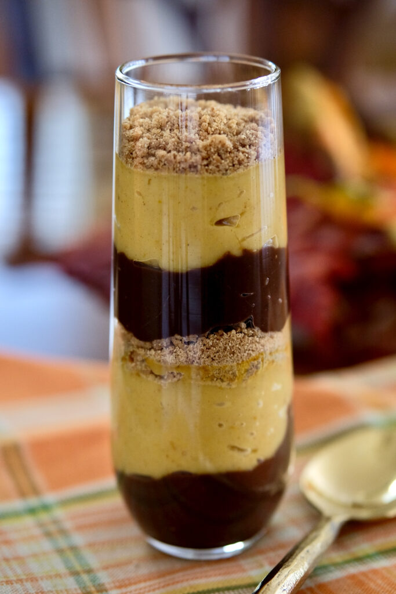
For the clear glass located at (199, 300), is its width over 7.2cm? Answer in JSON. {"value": false}
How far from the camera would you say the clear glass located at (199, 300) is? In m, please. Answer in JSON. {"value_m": 0.306}
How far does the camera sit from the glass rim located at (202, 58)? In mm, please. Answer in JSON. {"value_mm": 337}
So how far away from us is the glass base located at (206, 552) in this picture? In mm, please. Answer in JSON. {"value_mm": 334}
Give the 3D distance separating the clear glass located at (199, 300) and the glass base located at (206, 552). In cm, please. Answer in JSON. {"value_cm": 8.2}
